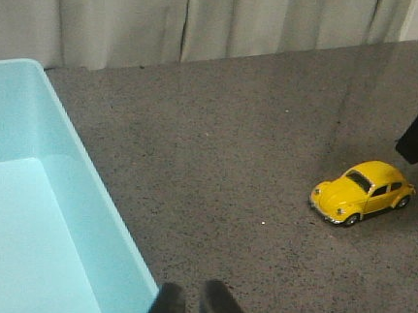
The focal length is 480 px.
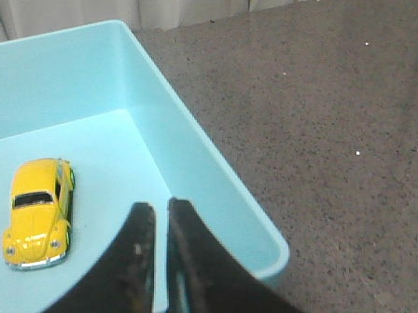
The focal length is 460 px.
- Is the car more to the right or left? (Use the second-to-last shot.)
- Right
